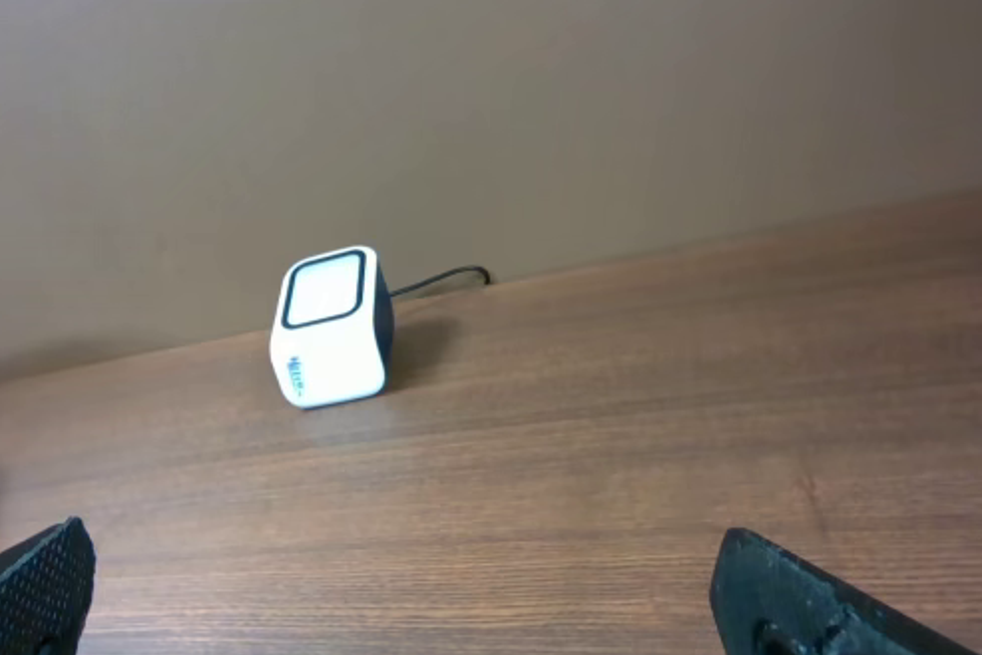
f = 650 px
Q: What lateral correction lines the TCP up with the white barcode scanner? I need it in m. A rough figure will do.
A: left: 0.06 metres
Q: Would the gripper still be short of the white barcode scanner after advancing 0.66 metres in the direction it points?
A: no
